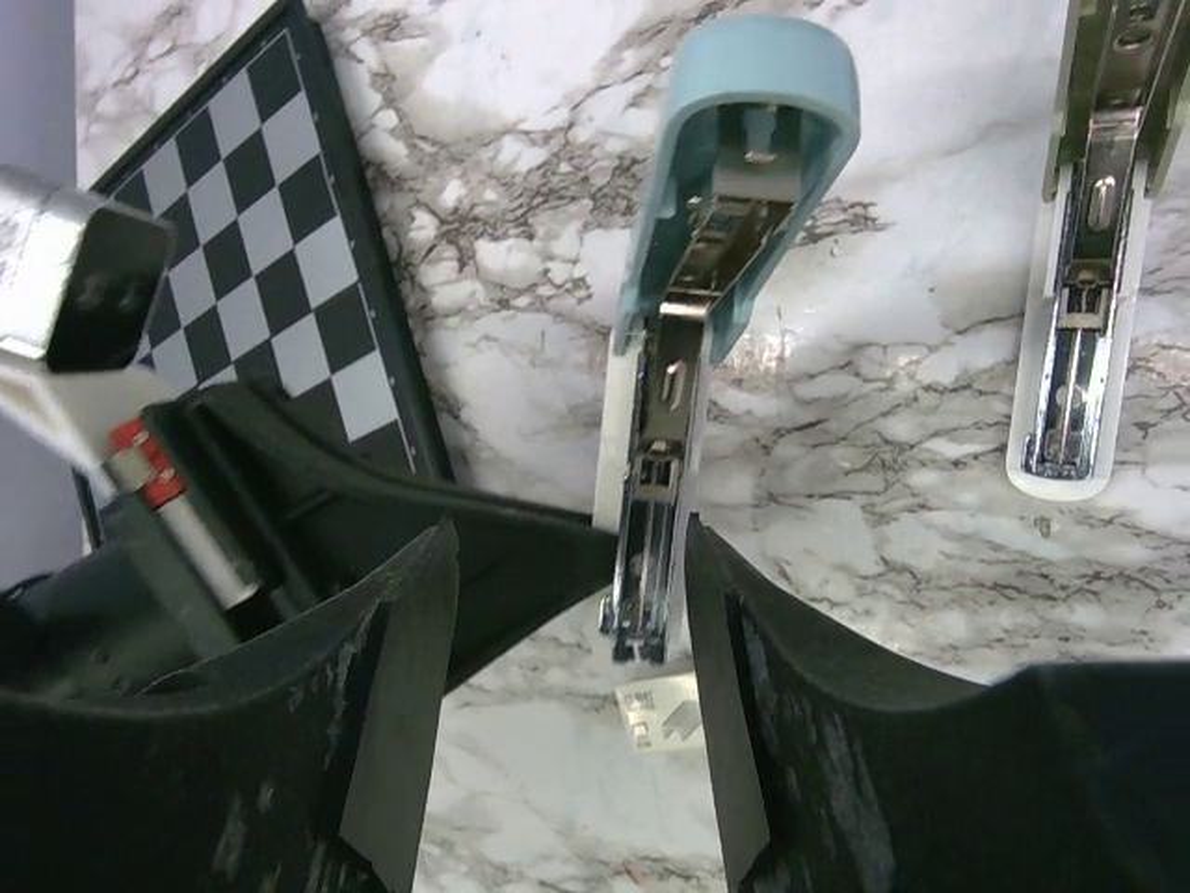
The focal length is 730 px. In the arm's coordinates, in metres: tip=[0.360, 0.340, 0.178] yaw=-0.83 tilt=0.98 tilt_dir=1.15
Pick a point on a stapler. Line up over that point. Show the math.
Stapler: pixel (1125, 54)
Where the gripper would land: (676, 522)
Offset right in the picture ≈ 0.102 m
Offset up in the picture ≈ 0.111 m
Picture right, in the arm's axes = (cos(yaw), sin(yaw)) = (cos(-0.83), sin(-0.83)) = (0.675, -0.738)
Picture up, in the arm's axes = (-sin(yaw), cos(yaw)) = (0.738, 0.675)
Move = offset right × picture right + offset up × picture up = 0.102 × (0.675, -0.738) + 0.111 × (0.738, 0.675) = (0.151, 0.000) m
New position = tip + move = (0.360, 0.340) + (0.151, 0.000) = (0.511, 0.340) m
Length of the move = √(0.151² + 0.000²) = 0.151 m
Already lined up (within 0.02 m)? 0.151 ≥ 0.02, so no
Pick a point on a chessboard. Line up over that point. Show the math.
Chessboard: pixel (279, 293)
Where the gripper would land: (676, 522)
Offset right in the picture ≈ -0.262 m
Offset up in the picture ≈ 0.104 m
Picture right, in the arm's axes = (cos(yaw), sin(yaw)) = (cos(-0.83), sin(-0.83)) = (0.675, -0.738)
Picture up, in the arm's axes = (-sin(yaw), cos(yaw)) = (0.738, 0.675)
Move = offset right × picture right + offset up × picture up = -0.262 × (0.675, -0.738) + 0.104 × (0.738, 0.675) = (-0.100, 0.264) m
New position = tip + move = (0.360, 0.340) + (-0.100, 0.264) = (0.260, 0.604) m
Length of the move = √((-0.100)² + 0.264²) = 0.282 m
Already lined up (within 0.02 m)? 0.282 ≥ 0.02, so no
